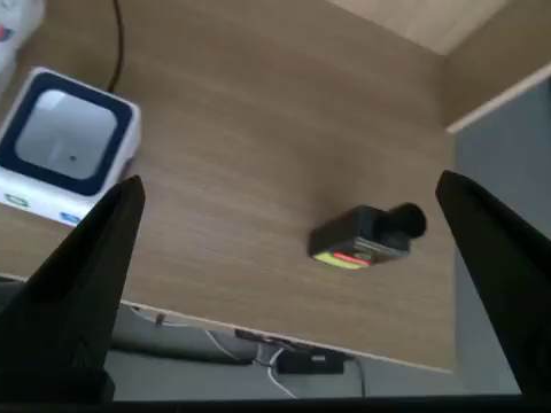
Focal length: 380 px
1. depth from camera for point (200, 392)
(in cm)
101.3 centimeters
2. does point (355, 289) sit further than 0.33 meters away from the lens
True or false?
true
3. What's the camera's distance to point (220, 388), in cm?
104.0 centimeters
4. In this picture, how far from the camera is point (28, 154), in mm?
268 millimeters
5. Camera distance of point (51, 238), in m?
0.326 meters
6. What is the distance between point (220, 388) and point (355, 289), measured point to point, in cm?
78.5 centimeters
